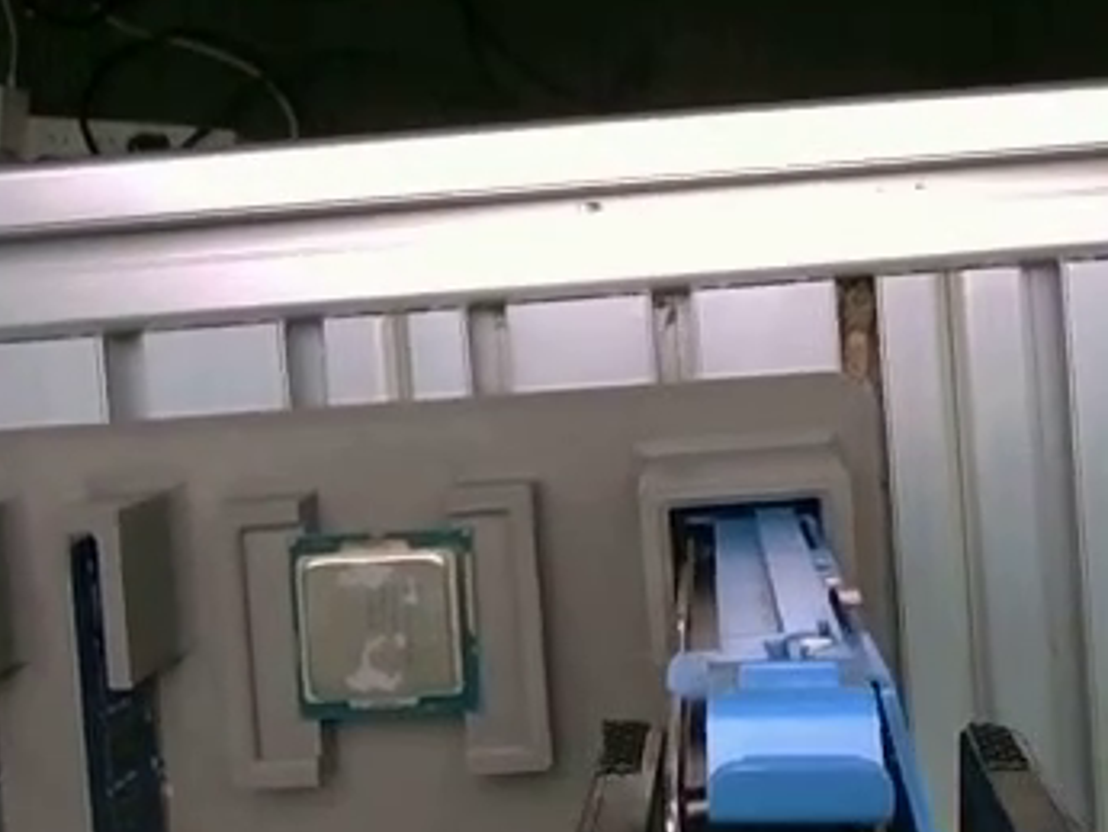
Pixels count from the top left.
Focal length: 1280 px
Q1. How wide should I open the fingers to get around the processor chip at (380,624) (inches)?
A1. Approximately 1.4 inches.

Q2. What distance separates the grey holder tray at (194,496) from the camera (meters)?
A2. 0.263 meters.

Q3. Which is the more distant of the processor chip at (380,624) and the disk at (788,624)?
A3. The processor chip is farther.

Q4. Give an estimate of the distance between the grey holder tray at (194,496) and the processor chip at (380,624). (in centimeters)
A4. Looks like 4.9 centimeters.

